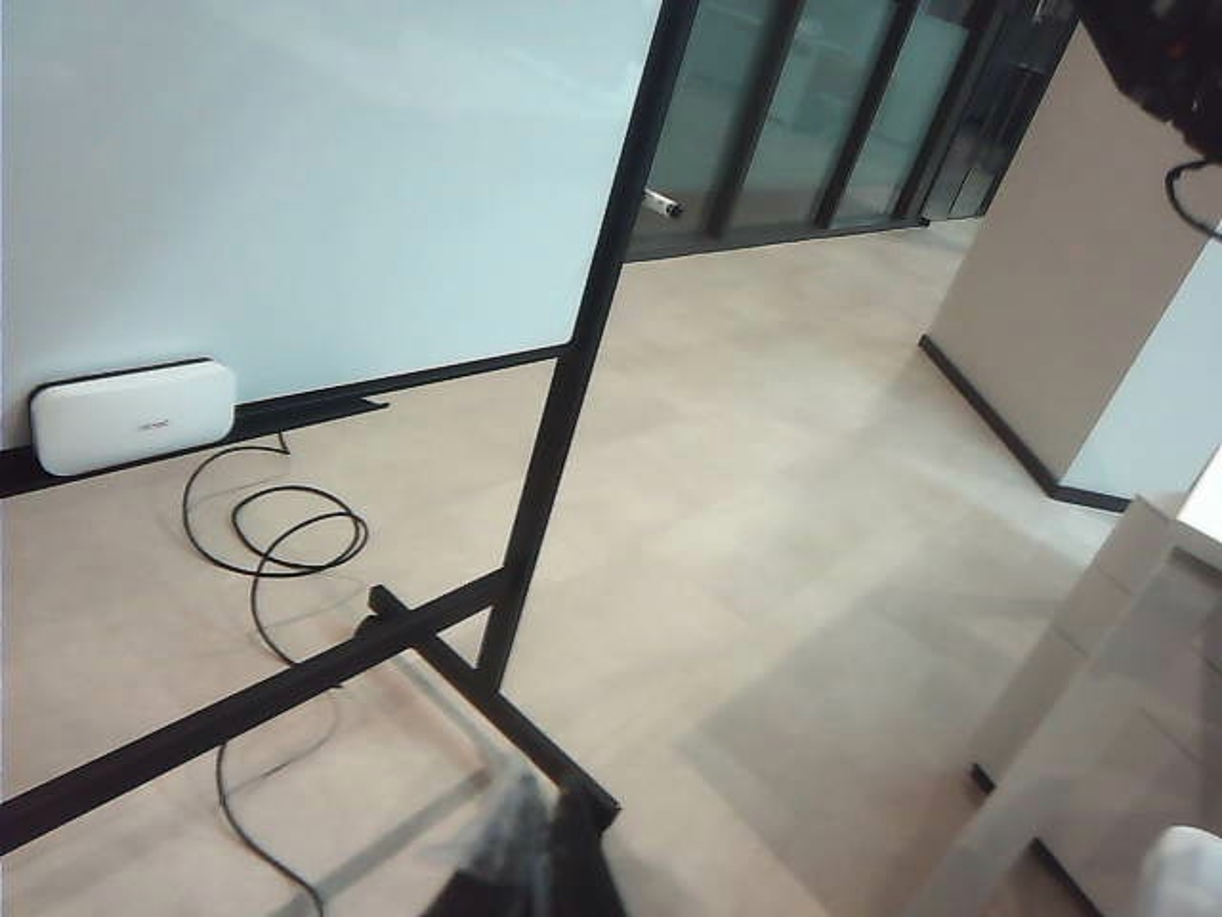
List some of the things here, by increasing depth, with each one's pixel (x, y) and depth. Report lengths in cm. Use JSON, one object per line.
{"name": "white rectangular box", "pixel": [84, 425], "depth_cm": 56.1}
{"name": "whiteboard with black frame", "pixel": [293, 195], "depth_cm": 61.9}
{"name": "white cylindrical object", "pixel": [653, 201], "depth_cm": 91.0}

